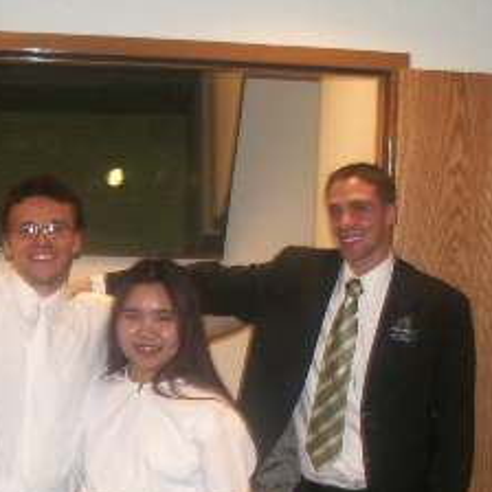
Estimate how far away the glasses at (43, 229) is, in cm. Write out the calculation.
Opposite edges: (14, 231), (72, 229)
Physical span ≈ 14.0 cm
Span in pixels = √((72 - 14)² + (231 - 229)²) = 58 px
Focal length ≈ 1420 px
Distance = focal length × physical span / span in pixels = 1420 × 14.0 / 58 = 342.8 cm
